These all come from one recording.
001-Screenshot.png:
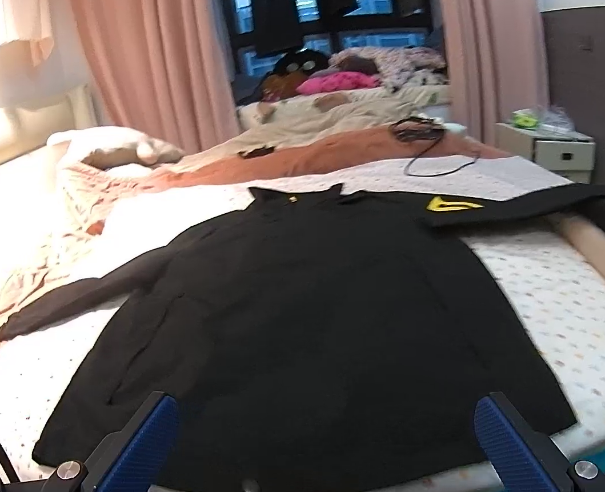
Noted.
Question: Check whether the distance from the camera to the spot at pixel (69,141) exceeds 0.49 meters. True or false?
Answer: True.

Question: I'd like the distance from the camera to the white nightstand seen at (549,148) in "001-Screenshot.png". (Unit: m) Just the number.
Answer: 1.35

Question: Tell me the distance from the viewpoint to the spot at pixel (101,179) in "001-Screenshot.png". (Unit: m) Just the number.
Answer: 1.10

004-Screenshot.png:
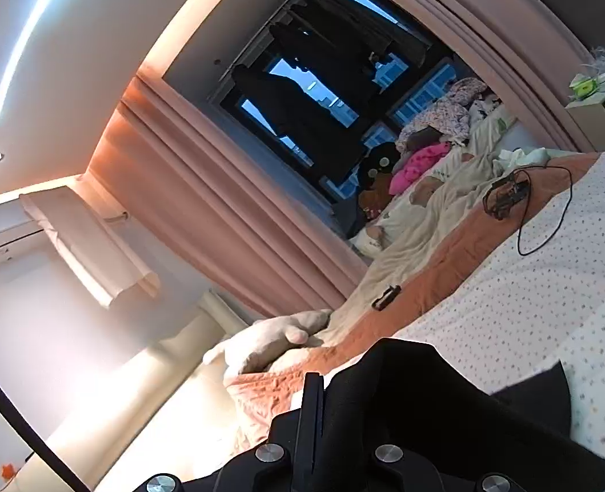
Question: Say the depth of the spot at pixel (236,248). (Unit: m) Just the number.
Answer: 2.16

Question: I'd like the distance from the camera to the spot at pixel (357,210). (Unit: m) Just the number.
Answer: 2.41

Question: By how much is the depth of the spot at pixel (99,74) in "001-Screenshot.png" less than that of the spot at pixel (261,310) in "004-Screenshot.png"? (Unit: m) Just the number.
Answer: 0.58

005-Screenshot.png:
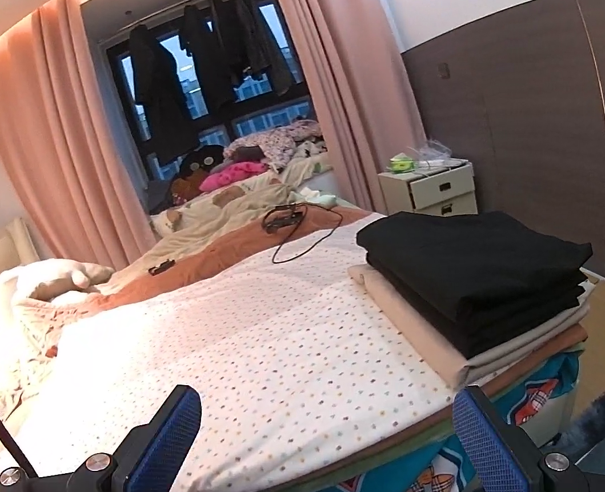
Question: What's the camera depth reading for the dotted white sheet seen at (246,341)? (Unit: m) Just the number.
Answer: 0.72

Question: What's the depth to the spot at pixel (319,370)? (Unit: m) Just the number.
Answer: 0.57

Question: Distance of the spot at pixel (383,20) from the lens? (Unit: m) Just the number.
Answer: 2.06

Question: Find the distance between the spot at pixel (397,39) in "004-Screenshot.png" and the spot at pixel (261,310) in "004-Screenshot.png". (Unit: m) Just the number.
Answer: 1.85

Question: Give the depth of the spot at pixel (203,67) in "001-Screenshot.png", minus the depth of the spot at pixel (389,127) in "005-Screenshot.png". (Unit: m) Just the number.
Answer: -0.58

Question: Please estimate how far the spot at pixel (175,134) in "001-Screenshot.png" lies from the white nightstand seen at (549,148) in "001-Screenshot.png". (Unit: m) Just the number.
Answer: 1.86

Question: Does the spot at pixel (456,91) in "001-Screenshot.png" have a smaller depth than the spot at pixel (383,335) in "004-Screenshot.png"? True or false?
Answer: False.

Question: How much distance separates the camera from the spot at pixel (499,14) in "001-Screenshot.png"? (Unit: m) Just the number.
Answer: 1.38

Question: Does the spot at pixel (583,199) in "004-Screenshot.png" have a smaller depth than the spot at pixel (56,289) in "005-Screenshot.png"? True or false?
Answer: True.

